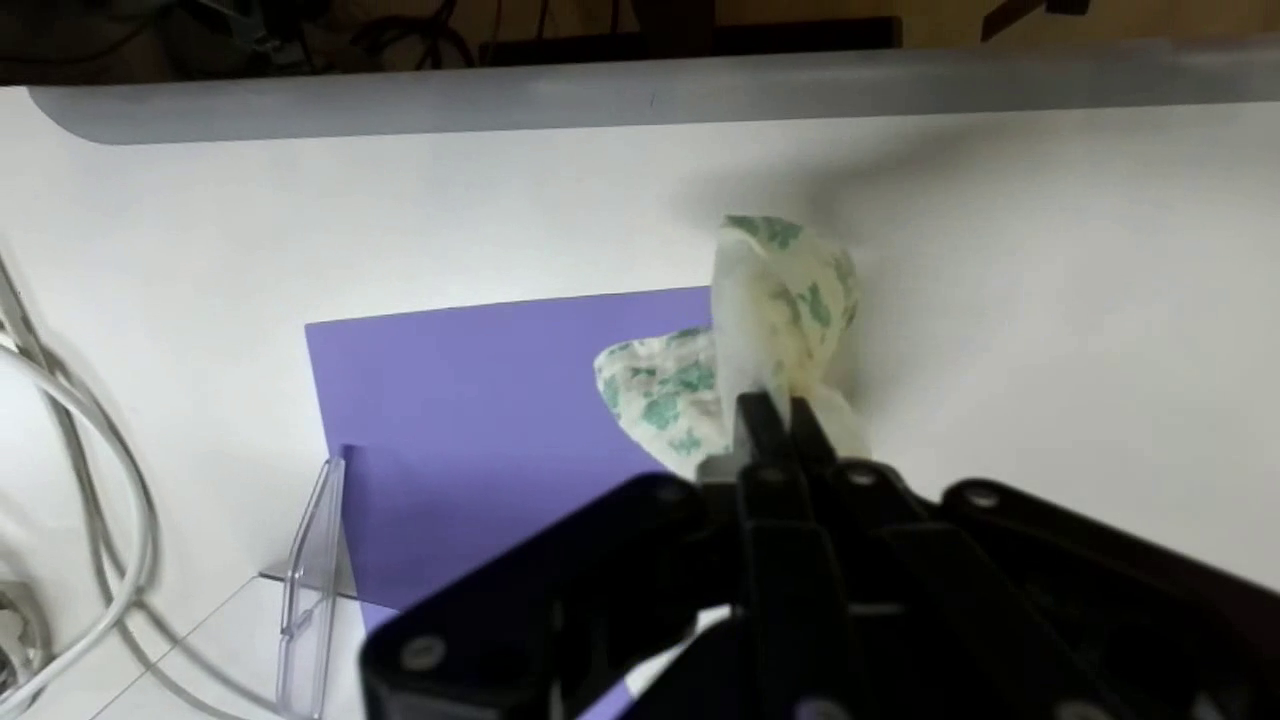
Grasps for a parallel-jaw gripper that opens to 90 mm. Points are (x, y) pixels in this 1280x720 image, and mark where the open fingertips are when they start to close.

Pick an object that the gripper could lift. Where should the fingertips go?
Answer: [[273, 551], [352, 574]]

